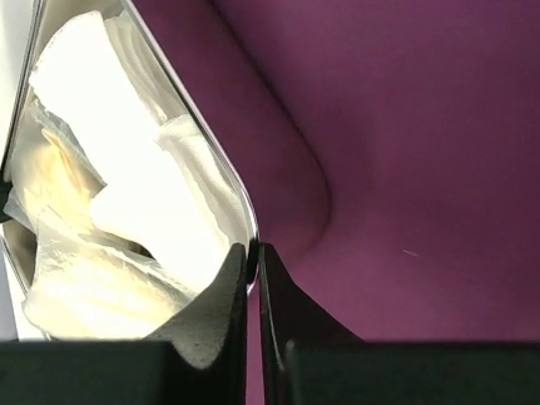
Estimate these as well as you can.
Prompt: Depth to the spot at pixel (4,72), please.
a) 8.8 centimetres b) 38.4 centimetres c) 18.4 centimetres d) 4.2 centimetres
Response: b) 38.4 centimetres

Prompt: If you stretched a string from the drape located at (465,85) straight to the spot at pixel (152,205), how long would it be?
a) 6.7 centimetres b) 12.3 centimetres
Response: b) 12.3 centimetres

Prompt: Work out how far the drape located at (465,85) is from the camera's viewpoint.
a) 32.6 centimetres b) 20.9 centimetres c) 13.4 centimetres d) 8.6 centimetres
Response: c) 13.4 centimetres

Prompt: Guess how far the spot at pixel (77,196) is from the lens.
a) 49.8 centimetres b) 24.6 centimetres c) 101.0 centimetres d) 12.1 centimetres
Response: b) 24.6 centimetres

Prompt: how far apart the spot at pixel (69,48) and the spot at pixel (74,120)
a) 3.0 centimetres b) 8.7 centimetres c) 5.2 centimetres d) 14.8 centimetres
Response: a) 3.0 centimetres

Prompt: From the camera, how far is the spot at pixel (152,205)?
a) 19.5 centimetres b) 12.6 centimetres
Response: a) 19.5 centimetres

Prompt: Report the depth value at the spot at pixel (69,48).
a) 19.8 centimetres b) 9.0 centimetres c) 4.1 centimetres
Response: a) 19.8 centimetres

